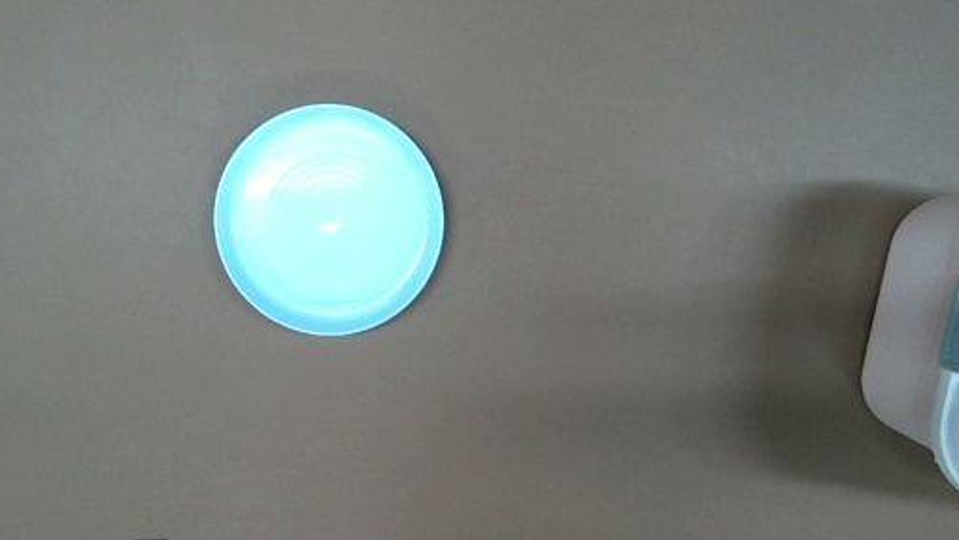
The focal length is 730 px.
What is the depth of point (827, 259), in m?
0.610
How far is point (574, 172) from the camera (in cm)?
60.3
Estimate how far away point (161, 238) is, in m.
0.610
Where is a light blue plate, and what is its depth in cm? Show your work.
Location: (327, 214)
Endpoints: (328, 104), (328, 335)
Apparent span = 335 - 104 = 231 px
Physical span ~ 18.6 cm
Distance from the camera = focal length * physical span / apparent span = 730 * 18.6 / 231 = 58.8 cm
